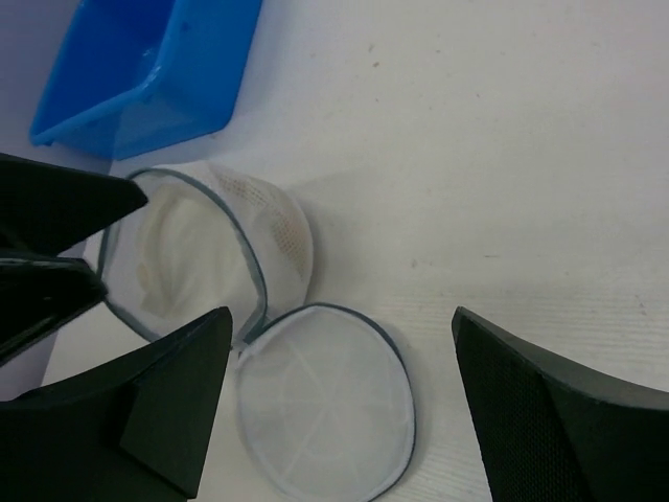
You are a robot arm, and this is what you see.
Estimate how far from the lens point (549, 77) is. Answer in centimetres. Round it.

31

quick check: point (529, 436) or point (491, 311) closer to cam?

point (529, 436)

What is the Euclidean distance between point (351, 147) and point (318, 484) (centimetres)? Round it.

31

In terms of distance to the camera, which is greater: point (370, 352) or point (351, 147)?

point (351, 147)

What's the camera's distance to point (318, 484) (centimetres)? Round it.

33

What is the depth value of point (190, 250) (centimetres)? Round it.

36

